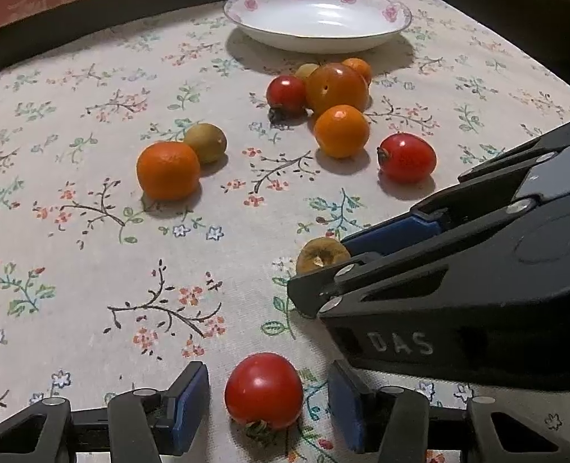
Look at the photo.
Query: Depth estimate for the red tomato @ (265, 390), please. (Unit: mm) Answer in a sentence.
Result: From where the picture was taken, the red tomato @ (265, 390) is about 134 mm away.
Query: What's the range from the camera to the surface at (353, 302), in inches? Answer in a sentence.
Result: The camera sees the surface at (353, 302) at a depth of 4.2 in.
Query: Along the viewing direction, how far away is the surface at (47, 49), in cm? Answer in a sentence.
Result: The z-distance from the camera to the surface at (47, 49) is 39.8 cm.
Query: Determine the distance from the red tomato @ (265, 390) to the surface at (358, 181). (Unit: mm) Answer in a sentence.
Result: Measured point to point, the red tomato @ (265, 390) and the surface at (358, 181) are 143 mm apart.
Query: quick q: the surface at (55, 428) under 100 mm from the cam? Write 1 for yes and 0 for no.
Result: 1
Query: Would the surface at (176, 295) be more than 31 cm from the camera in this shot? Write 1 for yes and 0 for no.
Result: 0
